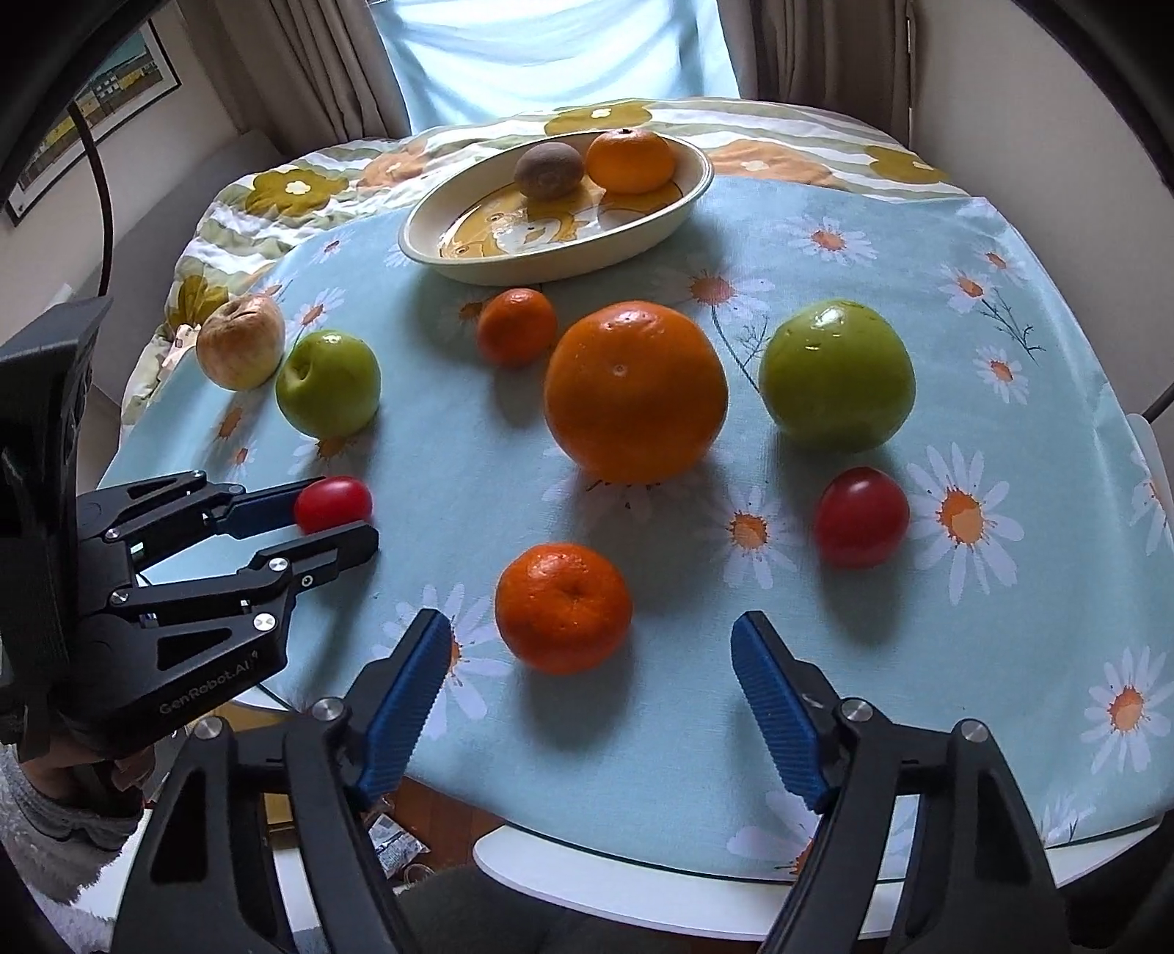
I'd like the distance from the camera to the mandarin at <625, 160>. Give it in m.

About 0.216 meters.

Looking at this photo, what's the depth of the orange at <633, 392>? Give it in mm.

About 123 millimeters.

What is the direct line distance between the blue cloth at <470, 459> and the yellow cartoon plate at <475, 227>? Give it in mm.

About 195 millimeters.

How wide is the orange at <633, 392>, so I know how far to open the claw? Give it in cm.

About 5.7 centimeters.

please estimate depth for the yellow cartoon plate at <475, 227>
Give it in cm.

About 26.4 centimeters.

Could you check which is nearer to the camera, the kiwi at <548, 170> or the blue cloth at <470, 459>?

The blue cloth.

